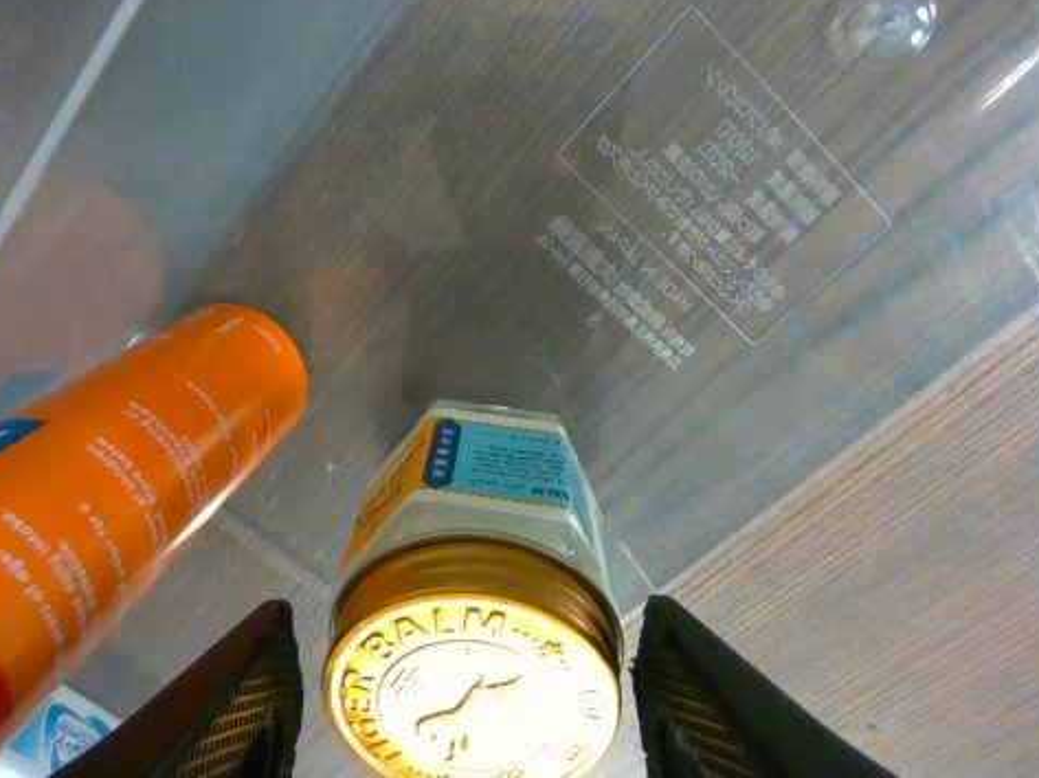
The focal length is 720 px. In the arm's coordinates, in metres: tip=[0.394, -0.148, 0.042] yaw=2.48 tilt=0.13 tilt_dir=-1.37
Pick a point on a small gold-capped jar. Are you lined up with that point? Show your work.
Small gold-capped jar: pixel (475, 658)
Where the gripper would land: (466, 636)
Error right in the picture ≈ 0.003 m
Error up in the picture ≈ 0.005 m (measured parallel to the ground, though from here the point appears below the landing spot)
Picture right, in the arm's axes = (cos(yaw), sin(yaw)) = (cos(2.48), sin(2.48)) = (-0.789, 0.614)
Picture up, in the arm's axes = (-sin(yaw), cos(yaw)) = (-0.614, -0.789)
Move = error right · picture right + error up · picture up = 0.003 · (-0.789, 0.614) + 0.005 · (-0.614, -0.789) = (-0.005, -0.002) m
New position = tip + move = (0.394, -0.148) + (-0.005, -0.002) = (0.389, -0.150) m
Distance to move = √((-0.005)² + (-0.002)²) = 0.005 m
Lined up (within 0.02 m)? 0.005 < 0.02, so yes
